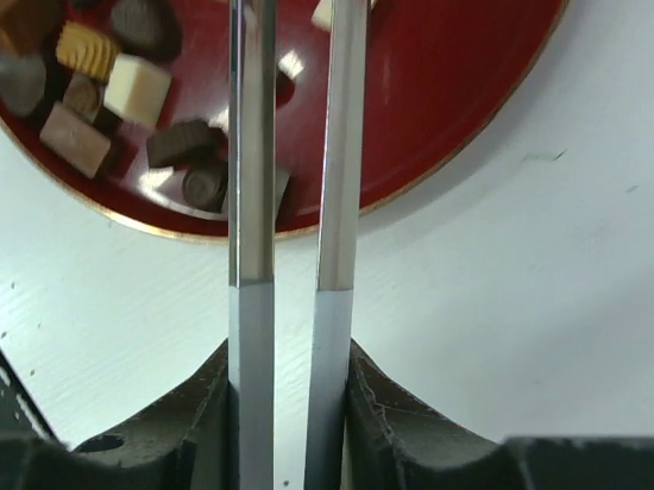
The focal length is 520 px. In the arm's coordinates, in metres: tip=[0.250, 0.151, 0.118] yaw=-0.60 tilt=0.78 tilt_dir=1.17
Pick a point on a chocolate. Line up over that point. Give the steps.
Chocolate: at (71, 137)
Going straight down, the gripper lands at: (334, 291)
Offset right in the image ≈ -0.130 m
Offset up in the image ≈ 0.077 m
Image right, in the arm's axes = (cos(yaw), sin(yaw)) = (cos(-0.60), sin(-0.60)) = (0.825, -0.565)
Image up, in the arm's axes = (-sin(yaw), cos(yaw)) = (0.565, 0.825)
Move = offset right * image right + offset up * image up = -0.130 * (0.825, -0.565) + 0.077 * (0.565, 0.825) = (-0.064, 0.137) m
New position = tip + move = (0.250, 0.151) + (-0.064, 0.137) = (0.186, 0.288) m
Length of the move = sqrt((-0.064)^2 + 0.137^2) = 0.151 m
Already lined up (within 0.02 m)? 0.151 >= 0.02, so no
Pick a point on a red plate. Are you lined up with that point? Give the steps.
Red plate: at (453, 48)
Going straight down, the gripper lands at: (334, 291)
Offset right in the image ≈ 0.053 m
Offset up in the image ≈ 0.114 m
Image right, in the arm's axes = (cos(yaw), sin(yaw)) = (cos(-0.60), sin(-0.60)) = (0.825, -0.565)
Image up, in the arm's axes = (-sin(yaw), cos(yaw)) = (0.565, 0.825)
Move = offset right * image right + offset up * image up = 0.053 * (0.825, -0.565) + 0.114 * (0.565, 0.825) = (0.108, 0.064) m
New position = tip + move = (0.250, 0.151) + (0.108, 0.064) = (0.358, 0.215) m
Length of the move = sqrt(0.108^2 + 0.064^2) = 0.126 m
Lined up (within 0.02 m)? 0.126 >= 0.02, so no
